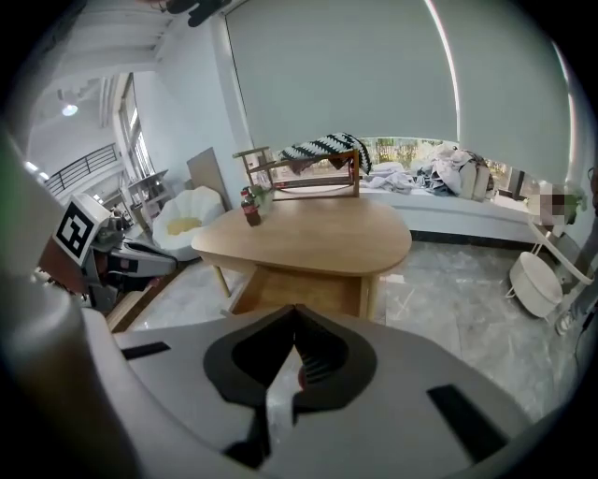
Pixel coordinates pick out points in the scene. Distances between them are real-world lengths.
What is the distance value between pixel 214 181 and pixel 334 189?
4.426ft

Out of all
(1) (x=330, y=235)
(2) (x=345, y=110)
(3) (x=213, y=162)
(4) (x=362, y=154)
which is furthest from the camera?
(3) (x=213, y=162)

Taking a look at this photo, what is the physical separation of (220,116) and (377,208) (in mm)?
1481

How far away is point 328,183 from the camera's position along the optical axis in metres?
1.034

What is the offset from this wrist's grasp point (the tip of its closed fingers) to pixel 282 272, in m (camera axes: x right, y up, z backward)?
(-0.043, -0.071, -0.395)

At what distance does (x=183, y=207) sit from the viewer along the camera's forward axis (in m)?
1.406

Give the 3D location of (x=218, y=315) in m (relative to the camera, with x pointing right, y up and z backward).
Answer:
(-0.491, -0.485, -0.756)

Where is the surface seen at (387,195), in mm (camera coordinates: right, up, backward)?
(626, 292, -857)

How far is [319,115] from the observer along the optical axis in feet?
2.868

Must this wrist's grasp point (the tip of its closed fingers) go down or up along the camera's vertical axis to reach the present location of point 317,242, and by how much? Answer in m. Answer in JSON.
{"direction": "up", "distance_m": 0.039}

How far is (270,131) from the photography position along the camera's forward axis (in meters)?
1.088

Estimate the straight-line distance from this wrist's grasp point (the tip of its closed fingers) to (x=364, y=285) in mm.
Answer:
290

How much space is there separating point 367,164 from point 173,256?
173.2cm

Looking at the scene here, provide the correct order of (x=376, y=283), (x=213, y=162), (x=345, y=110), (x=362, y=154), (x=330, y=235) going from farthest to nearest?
(x=213, y=162) > (x=345, y=110) > (x=362, y=154) > (x=330, y=235) > (x=376, y=283)

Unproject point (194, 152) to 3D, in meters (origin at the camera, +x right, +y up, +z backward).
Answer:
(-1.195, 1.004, -1.300)

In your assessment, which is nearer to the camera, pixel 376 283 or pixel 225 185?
pixel 376 283

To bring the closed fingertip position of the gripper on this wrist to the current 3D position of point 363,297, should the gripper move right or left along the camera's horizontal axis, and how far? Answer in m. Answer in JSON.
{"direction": "right", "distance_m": 0.169}

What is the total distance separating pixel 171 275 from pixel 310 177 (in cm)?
171.1

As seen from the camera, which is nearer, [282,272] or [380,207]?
[282,272]

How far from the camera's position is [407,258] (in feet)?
2.740

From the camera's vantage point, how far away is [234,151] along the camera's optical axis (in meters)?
1.123

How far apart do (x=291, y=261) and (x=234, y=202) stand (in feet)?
4.516

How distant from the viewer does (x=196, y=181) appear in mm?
1559

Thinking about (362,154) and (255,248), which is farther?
(362,154)

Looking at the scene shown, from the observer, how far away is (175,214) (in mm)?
1359

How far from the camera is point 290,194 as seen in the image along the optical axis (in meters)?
1.021

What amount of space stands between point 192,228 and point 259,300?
4.247ft
